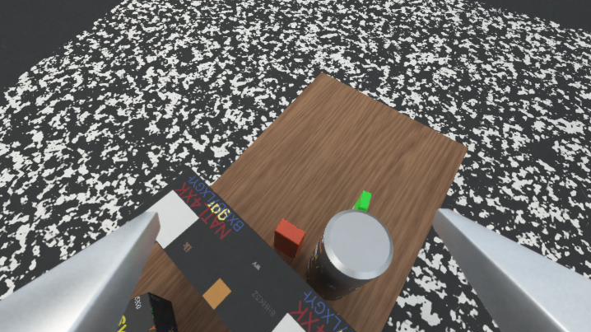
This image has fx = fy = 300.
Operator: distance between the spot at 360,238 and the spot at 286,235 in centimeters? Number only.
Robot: 9
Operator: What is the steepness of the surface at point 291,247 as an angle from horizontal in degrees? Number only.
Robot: 90
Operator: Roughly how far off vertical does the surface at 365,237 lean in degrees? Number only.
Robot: 90
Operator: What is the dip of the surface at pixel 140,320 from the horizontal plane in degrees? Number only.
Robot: 0
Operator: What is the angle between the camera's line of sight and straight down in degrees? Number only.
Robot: 30
